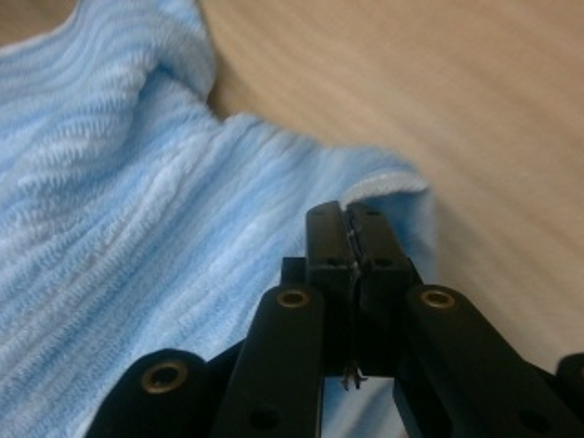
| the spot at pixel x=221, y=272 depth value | 14.2 centimetres |
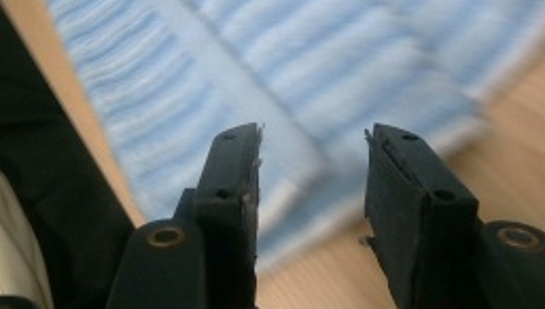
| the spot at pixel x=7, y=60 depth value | 29.9 centimetres |
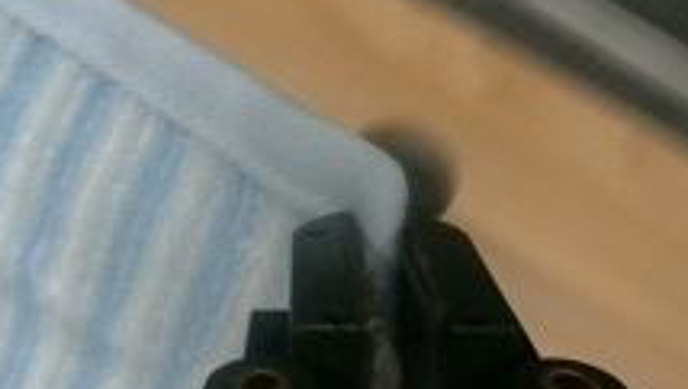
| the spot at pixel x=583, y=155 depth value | 32.2 centimetres |
